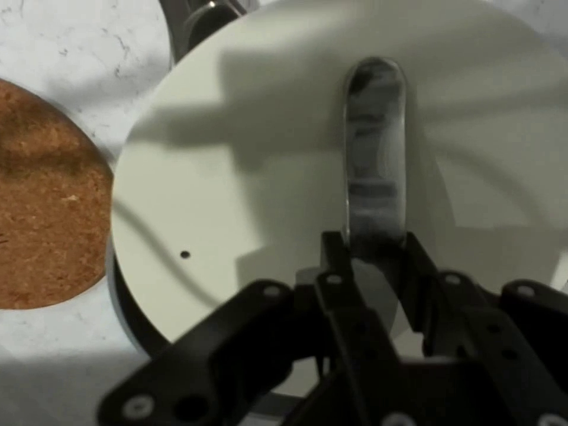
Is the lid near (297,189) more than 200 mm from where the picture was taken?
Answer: Nope.
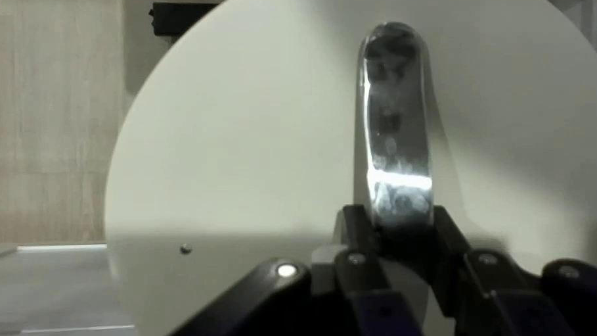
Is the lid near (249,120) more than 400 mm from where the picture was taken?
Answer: Nope.
